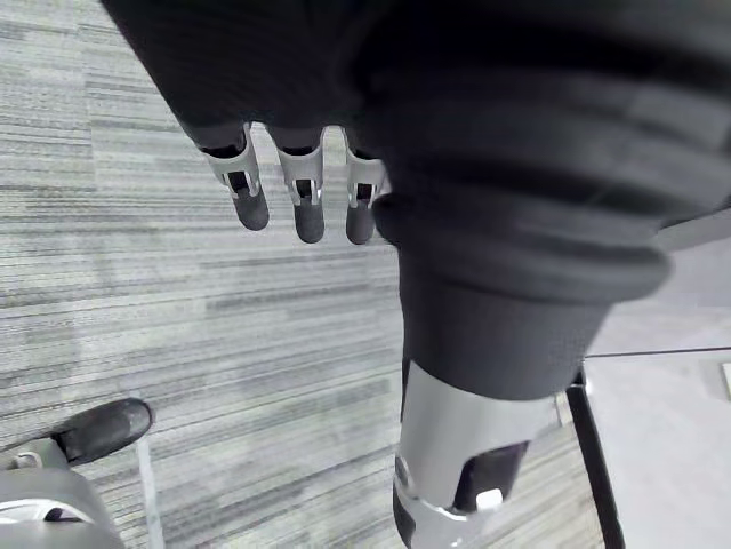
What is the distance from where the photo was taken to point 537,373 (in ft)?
0.200

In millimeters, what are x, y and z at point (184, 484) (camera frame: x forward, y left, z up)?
(544, 301, -317)

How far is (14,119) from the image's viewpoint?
0.528 metres

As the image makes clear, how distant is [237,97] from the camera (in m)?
0.076

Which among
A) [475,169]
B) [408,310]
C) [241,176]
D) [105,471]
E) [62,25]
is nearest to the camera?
[475,169]

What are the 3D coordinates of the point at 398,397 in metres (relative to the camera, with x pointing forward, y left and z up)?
(0.750, -0.051, -0.247)

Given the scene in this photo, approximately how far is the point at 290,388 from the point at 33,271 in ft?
1.415

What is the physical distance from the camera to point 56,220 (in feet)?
1.740

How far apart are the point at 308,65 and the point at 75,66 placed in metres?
0.796

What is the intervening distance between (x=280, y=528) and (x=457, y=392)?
688 mm

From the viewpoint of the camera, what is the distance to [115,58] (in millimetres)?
615

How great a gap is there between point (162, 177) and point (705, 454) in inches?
51.68

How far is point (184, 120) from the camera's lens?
0.093 metres

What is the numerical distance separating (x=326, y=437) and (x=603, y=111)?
0.705 m

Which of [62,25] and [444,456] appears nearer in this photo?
[444,456]

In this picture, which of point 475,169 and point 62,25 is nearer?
point 475,169

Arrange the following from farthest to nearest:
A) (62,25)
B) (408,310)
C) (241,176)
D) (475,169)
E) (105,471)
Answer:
(62,25) > (105,471) > (241,176) > (408,310) > (475,169)

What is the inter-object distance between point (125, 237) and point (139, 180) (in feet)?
0.347

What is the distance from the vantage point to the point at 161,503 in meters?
0.526

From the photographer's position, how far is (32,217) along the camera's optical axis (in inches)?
20.34

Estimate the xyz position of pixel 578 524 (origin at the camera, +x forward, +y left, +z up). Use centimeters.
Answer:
(94.5, -56.5, -66.4)

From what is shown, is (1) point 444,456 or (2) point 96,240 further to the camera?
(2) point 96,240

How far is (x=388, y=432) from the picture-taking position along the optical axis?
724 mm
